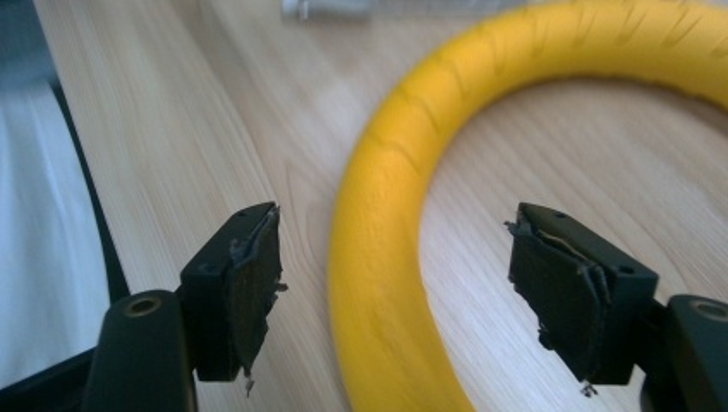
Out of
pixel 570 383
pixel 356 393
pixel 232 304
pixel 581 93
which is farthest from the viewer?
pixel 581 93

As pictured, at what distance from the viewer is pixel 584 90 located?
0.717ft

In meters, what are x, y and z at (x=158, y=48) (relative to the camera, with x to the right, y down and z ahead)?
(-0.137, -0.105, 0.248)

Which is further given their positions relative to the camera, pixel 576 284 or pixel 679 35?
pixel 679 35

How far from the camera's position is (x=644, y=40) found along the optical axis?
0.188 metres

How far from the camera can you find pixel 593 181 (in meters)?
0.197

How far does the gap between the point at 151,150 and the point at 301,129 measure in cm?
8.9

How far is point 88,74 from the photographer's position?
243 millimetres

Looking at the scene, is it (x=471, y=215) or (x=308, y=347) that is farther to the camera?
(x=471, y=215)

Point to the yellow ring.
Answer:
(387,213)

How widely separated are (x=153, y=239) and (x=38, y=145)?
0.174 meters

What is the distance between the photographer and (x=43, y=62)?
0.941 feet

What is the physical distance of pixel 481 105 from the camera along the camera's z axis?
19.2 cm

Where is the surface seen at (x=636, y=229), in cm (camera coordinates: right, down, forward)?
(13.7, 1.2, 18.6)

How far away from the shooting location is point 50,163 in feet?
0.918

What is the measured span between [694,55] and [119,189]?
12.33 inches

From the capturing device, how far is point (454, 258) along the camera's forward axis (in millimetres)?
186

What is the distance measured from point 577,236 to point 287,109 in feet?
0.601
